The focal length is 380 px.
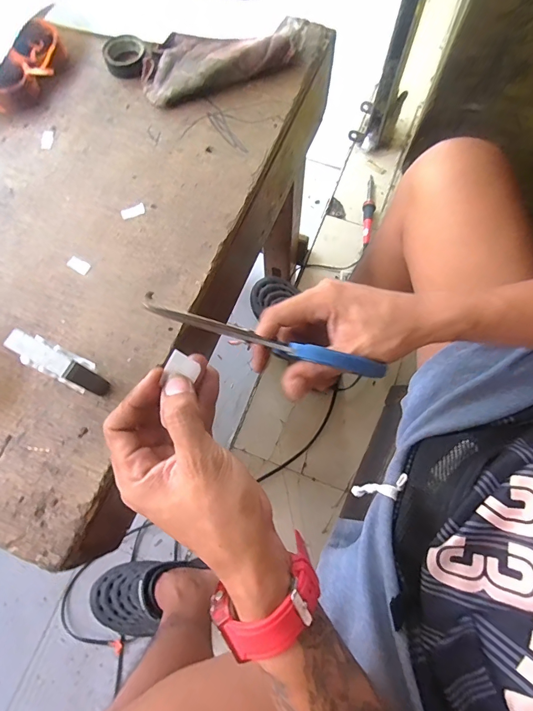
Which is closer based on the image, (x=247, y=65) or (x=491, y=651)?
(x=491, y=651)

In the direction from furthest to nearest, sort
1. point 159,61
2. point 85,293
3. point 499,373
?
point 159,61
point 499,373
point 85,293

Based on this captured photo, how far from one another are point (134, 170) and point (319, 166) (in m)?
0.927

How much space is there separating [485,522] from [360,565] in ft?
0.447

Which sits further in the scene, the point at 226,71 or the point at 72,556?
the point at 226,71

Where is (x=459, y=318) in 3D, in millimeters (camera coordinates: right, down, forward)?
(145, -28, 289)

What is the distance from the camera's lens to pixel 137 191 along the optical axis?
38.9 centimetres

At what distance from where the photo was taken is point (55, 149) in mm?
407

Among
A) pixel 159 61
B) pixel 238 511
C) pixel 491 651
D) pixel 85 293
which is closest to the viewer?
pixel 238 511

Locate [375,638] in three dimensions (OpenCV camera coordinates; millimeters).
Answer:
(90, 236, 319)

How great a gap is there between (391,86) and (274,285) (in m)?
0.558

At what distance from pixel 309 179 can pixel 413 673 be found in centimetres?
116.8

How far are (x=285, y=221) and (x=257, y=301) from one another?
0.184 m

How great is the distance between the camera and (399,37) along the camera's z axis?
0.785 m

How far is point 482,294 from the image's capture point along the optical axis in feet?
0.989

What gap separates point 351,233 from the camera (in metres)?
0.937

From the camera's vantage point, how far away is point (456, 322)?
289 millimetres

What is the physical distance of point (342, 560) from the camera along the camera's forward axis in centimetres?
41.3

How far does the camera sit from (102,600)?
66.6cm

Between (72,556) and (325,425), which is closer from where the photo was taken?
(72,556)

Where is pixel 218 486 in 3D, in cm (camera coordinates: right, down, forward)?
(-2.7, 7.4, 21.9)

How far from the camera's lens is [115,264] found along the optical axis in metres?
0.364

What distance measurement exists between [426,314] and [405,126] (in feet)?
3.282
